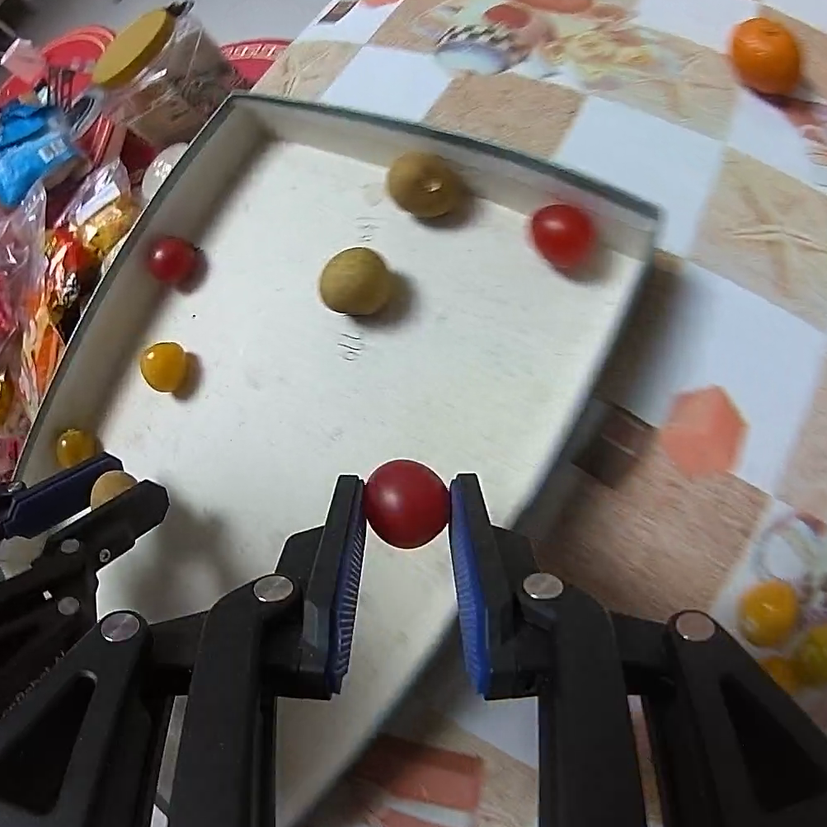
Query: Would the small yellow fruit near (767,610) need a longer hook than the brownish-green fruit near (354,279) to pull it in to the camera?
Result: no
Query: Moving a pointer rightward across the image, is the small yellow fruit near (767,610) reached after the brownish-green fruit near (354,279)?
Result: yes
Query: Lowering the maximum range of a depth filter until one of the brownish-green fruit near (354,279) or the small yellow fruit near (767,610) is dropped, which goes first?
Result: the brownish-green fruit
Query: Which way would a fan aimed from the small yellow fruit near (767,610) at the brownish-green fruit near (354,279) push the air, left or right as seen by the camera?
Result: left
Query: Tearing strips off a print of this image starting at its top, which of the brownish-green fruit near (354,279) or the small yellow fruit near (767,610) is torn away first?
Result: the brownish-green fruit
